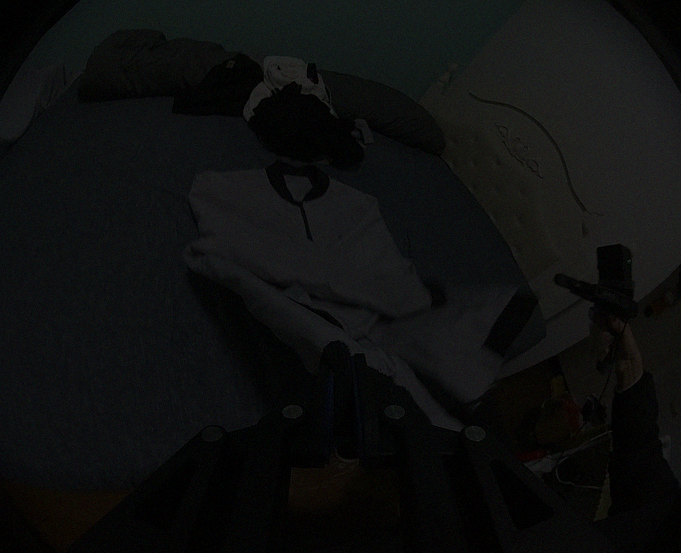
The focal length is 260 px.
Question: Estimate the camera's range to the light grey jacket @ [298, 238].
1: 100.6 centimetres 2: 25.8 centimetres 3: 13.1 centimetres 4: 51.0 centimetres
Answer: 4

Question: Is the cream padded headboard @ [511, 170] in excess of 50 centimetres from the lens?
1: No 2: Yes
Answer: 2

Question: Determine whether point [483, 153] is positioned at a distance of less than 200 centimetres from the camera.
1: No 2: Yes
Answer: 2

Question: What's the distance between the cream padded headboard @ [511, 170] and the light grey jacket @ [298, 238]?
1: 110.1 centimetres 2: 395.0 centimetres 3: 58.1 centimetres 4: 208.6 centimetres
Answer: 1

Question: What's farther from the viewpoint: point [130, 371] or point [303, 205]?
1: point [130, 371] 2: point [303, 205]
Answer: 2

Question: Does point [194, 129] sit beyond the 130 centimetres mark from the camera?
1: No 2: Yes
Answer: 1

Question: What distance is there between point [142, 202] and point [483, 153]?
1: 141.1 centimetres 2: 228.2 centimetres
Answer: 1

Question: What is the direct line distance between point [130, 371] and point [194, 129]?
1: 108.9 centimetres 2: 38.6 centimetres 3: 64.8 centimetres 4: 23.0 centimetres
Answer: 3

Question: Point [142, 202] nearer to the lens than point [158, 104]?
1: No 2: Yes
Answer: 2

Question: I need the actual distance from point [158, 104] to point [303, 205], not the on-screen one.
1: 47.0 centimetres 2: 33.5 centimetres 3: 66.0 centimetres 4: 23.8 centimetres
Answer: 3

